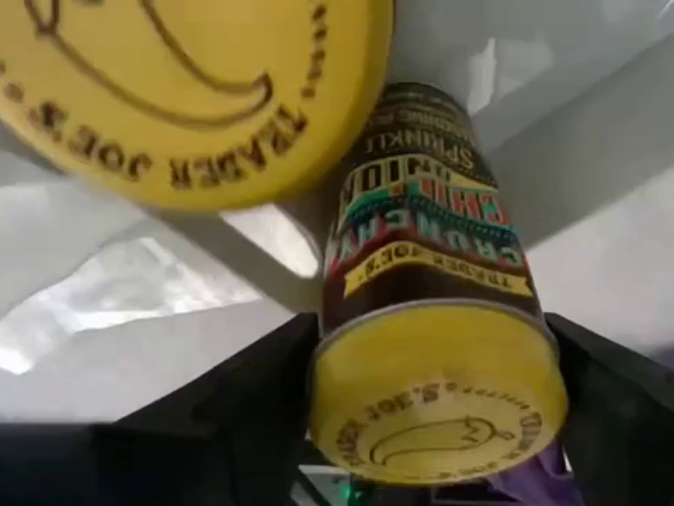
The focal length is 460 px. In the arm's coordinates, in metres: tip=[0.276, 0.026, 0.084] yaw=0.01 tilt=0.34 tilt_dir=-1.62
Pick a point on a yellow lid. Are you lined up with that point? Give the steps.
Yellow lid: pixel (435, 367)
Spot straight below the gripper: (419, 149)
Gap right in the picture ~ -0.002 m
Gap up in the picture ~ 0.024 m (as if seen from straight overhead; perspective puts the point's pixel below the landing spot)
Picture right, in the arm's axes = (cos(yaw), sin(yaw)) = (cos(0.01), sin(0.01)) = (1.000, 0.010)
Picture up, in the arm's axes = (-sin(yaw), cos(yaw)) = (-0.010, 1.000)
Move = gap right * picture right + gap up * picture up = -0.002 * (1.000, 0.010) + 0.024 * (-0.010, 1.000) = (-0.002, 0.024) m
Target = tip + move = (0.276, 0.026) + (-0.002, 0.024) = (0.274, 0.050) m
Length of the move = sqrt((-0.002)**2 + 0.024**2) = 0.024 m
Lined up (within 0.02 m)? 0.024 >= 0.02, so no
